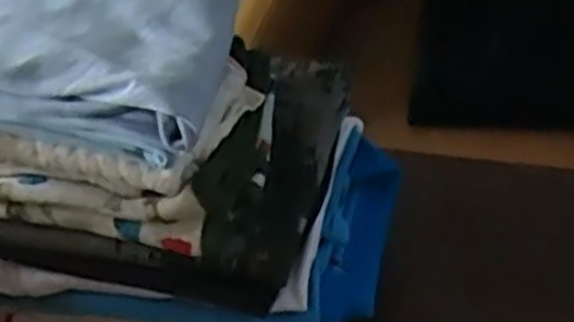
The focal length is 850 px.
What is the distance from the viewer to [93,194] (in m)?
0.581

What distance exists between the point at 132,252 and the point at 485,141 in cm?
87.7

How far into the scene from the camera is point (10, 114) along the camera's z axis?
0.550 metres

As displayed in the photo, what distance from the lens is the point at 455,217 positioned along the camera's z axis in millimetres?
842

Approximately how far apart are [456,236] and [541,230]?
0.277 feet

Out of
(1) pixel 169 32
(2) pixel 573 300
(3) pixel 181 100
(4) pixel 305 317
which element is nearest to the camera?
(3) pixel 181 100

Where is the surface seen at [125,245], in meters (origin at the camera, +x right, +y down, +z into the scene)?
(-0.114, 0.060, 0.609)

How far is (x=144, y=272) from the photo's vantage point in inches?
24.52

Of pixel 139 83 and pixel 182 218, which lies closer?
pixel 139 83

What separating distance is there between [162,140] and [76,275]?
0.187 m

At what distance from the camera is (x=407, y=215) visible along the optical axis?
2.790 feet

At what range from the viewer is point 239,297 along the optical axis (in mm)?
609

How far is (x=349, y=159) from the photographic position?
72.7cm

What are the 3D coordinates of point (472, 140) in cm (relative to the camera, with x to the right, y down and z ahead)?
(30.4, -3.3, 137.6)

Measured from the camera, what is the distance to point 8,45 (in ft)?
1.838

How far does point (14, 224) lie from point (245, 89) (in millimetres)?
195

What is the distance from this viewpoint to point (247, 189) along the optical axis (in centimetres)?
60.0

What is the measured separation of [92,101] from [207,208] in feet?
0.355

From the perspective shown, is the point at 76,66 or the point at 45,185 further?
the point at 45,185

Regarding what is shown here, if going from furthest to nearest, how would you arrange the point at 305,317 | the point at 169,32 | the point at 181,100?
the point at 305,317
the point at 169,32
the point at 181,100

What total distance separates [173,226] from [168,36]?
12.8cm

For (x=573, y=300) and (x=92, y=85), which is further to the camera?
(x=573, y=300)

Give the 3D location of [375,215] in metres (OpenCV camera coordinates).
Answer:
(0.074, 0.046, 0.707)
